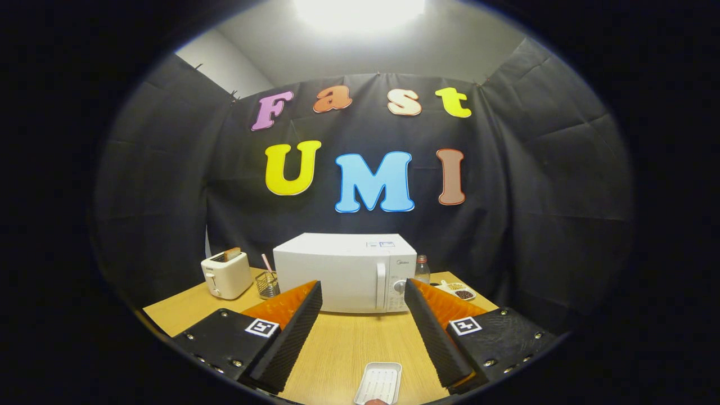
Please report the distance between the lens and the basket @ x=268, y=284.
About 54.2 cm from the camera.
Work out how far the toaster @ x=226, y=274 is from the closed microwave @ x=343, y=273.
About 40.2 cm apart.
So how far is the basket @ x=268, y=284 from the surface at x=308, y=258?
I get 27.4 cm.
How distant is the table @ x=343, y=343 from the surface at x=272, y=252?
Estimated: 64.9 cm.
Roughly how much farther back than the table @ x=343, y=343 is the surface at x=272, y=252?
Depth difference is 48.8 cm.
Distance of the surface at x=473, y=130 relative to the surface at x=445, y=189?
Around 43.3 cm, point to point.
The surface at x=473, y=130 is it farther from camera than the toaster @ x=226, y=274? True or false?
True
